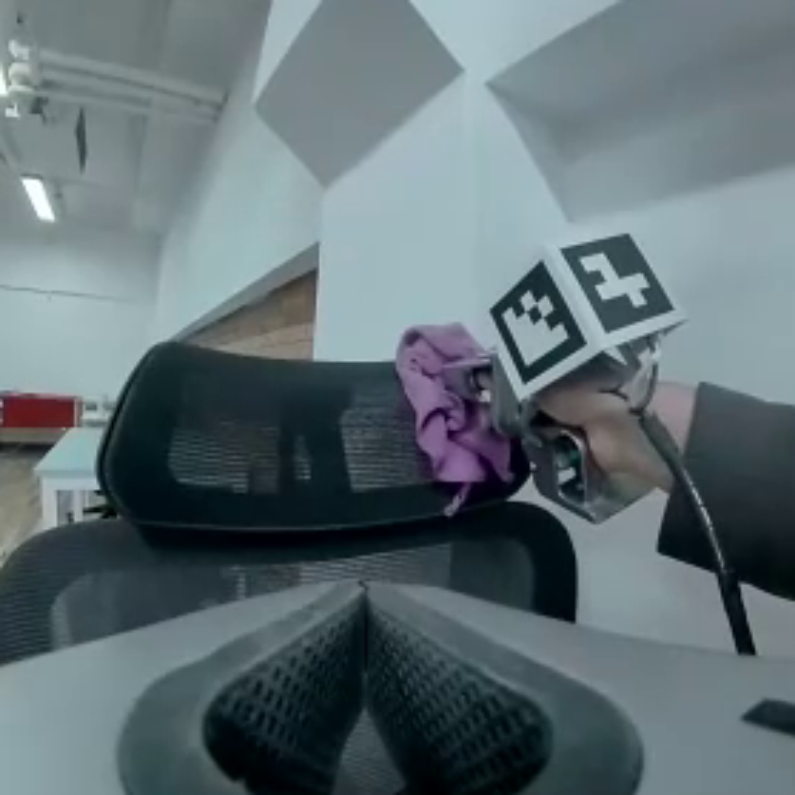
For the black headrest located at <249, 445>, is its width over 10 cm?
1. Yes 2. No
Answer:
1.
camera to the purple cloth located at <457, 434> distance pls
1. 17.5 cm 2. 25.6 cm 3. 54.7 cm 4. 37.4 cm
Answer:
4.
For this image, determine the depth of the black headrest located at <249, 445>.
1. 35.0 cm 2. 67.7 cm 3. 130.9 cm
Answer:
1.
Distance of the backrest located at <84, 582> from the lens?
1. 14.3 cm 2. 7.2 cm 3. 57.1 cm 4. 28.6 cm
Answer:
4.
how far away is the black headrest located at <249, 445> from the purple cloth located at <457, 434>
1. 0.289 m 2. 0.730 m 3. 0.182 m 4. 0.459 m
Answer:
3.
